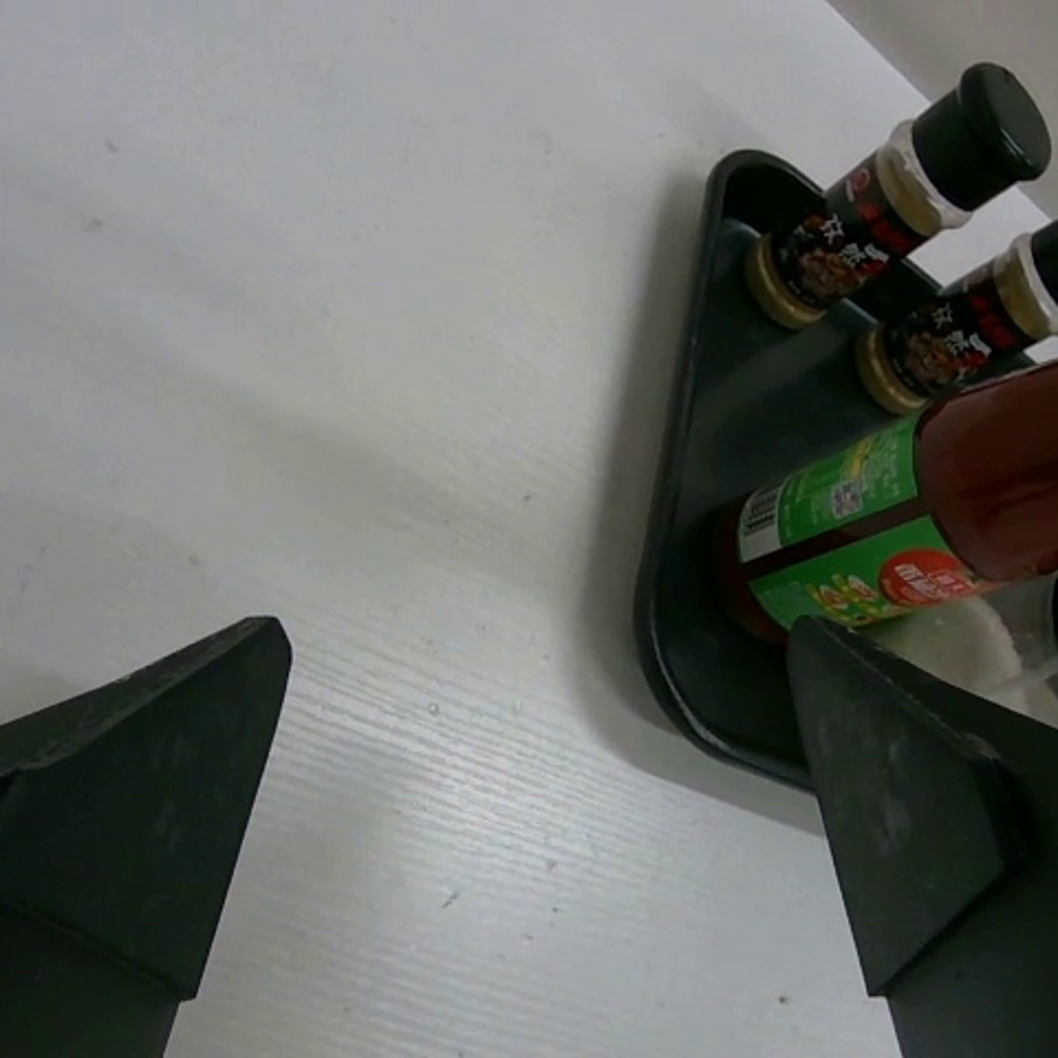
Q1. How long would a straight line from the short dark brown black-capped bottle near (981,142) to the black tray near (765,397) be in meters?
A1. roughly 0.107 m

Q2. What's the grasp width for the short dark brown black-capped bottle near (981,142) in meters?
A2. roughly 0.035 m

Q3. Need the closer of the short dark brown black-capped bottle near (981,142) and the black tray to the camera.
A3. the short dark brown black-capped bottle

